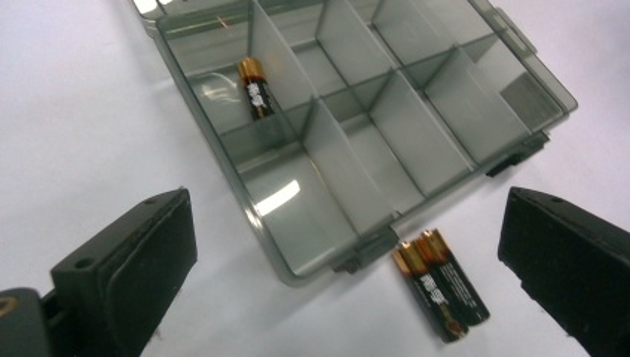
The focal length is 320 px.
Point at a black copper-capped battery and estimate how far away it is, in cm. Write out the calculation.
Location: (434, 299)
Edges: (416, 299), (438, 286)
Size in pixels = sqrt((438 - 416)^2 + (299 - 286)^2) = 26 px
True size ≈ 1.2 cm
Distance from the camera = focal length * true size / size in pixels = 320 * 1.2 / 26 = 14.8 cm
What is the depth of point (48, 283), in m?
0.131
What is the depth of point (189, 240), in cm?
8.6
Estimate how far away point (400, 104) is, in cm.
17.1
